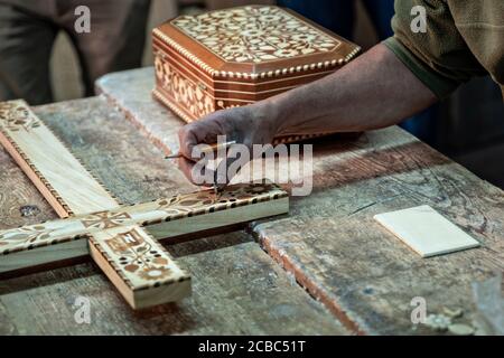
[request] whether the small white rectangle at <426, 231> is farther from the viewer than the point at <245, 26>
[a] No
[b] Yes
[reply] a
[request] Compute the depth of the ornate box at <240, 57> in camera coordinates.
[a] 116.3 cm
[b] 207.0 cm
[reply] b
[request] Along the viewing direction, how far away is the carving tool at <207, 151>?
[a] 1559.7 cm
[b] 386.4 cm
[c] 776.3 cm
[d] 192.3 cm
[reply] d
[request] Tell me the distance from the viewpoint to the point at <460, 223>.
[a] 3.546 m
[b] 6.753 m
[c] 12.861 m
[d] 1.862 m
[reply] d
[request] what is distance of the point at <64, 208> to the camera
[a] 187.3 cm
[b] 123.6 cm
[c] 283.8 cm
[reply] a
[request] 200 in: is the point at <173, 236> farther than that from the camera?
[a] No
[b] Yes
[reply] a
